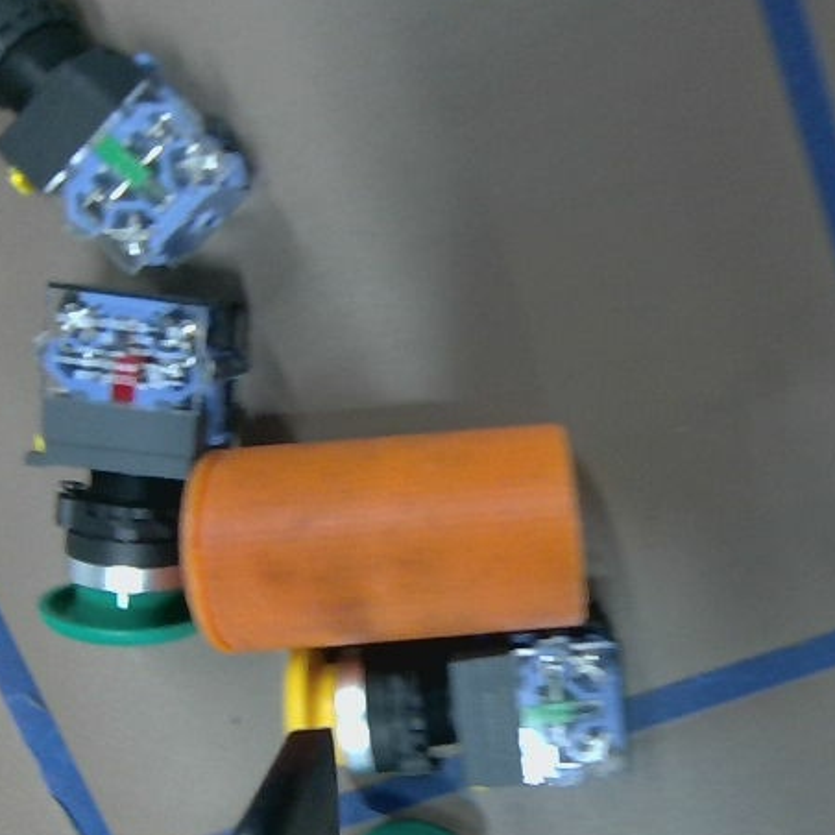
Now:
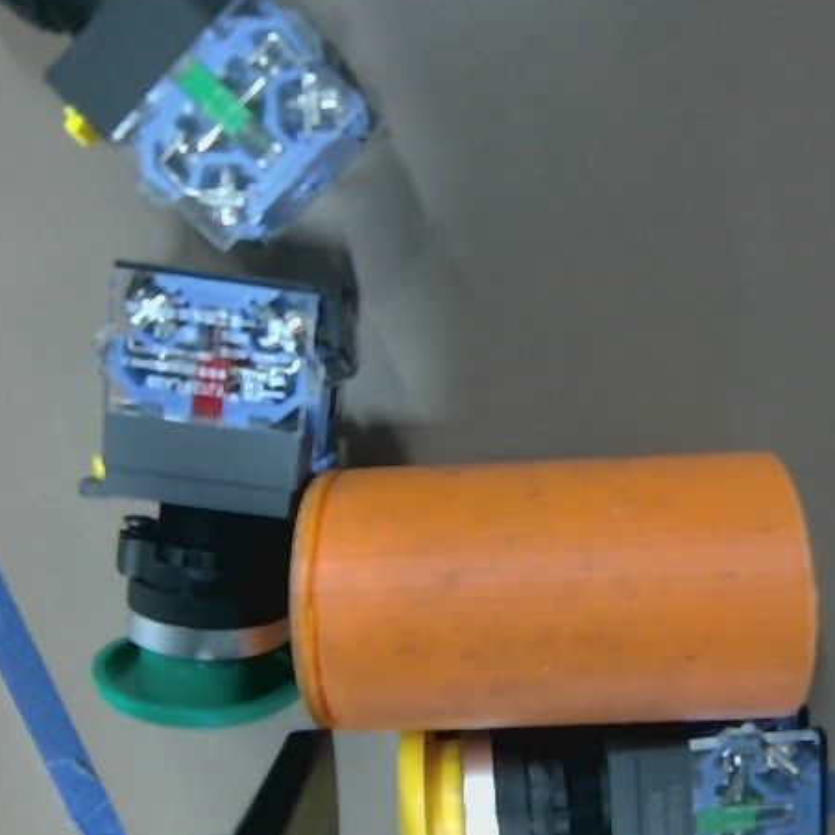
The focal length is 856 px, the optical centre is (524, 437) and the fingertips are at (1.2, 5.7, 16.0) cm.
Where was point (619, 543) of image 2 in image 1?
[429, 491]
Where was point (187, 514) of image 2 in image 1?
[110, 478]
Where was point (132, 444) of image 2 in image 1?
[65, 423]
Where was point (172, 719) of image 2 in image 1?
[101, 638]
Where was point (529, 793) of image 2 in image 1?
[389, 697]
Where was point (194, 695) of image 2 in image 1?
[119, 619]
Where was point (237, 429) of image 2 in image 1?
[146, 410]
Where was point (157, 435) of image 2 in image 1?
[84, 415]
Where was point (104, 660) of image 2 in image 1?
[47, 597]
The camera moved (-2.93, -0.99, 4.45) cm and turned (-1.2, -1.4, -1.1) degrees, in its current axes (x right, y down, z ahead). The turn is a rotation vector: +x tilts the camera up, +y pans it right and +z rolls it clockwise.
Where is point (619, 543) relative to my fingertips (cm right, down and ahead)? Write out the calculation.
In image 1: (429, 491)
Lens distortion: small
Corrected for the turn = (429, 491) rotated by (1.2, 1.4, 1.1) degrees = (449, 471)
Shift in x = 449 - 619 = -170 px
Pixels from centre = 449 - 524 = -75 px
Depth = (focal length · move right - pixels from centre · move ahead) / shift = (856 · (-2.93) - (-75) · 4.45) / (-170) = (-2508.08 - (-333.75)) / (-170) = -2174.33 / (-170) = 12.8 cm
Right of the camera = (x - centre x) · depth / focal length = (619 - 524) · 12.8 / 856 = 1.4 cm
Down from the camera = (y - centre y) · depth / focal length = (543 - 437) · 12.8 / 856 = 1.6 cm
Offset = (right, down, depth) - fingertips = (1.4, 1.6, 12.8) - (1.2, 5.7, 16.0) = (0.2, -4.1, -3.2) cm
Between the fingers? no
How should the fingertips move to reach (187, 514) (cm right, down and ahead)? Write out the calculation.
In image 1: (110, 478)
Lens distortion: small
Corrected for the turn = (110, 478) rotated by (1.2, 1.4, 1.1) degrees = (135, 452)
Shift in y = 452 - 514 = -62 px
Pixels from centre = 452 - 437 = 15 px
Depth = (focal length · move down - pixels from centre · move ahead) / shift = (856 · (-0.99) - 15 · 4.45) / (-62) = (-847.44 - 66.75) / (-62) = -914.19 / (-62) = 14.7 cm
Right of the camera = (x - centre x) · depth / focal length = (187 - 524) · 14.7 / 856 = -5.8 cm
Down from the camera = (y - centre y) · depth / focal length = (514 - 437) · 14.7 / 856 = 1.3 cm
Offset = (right, down, depth) - fingertips = (-5.8, 1.3, 14.7) - (1.2, 5.7, 16.0) = (-7.0, -4.4, -1.3) cm
Between the fingers? no
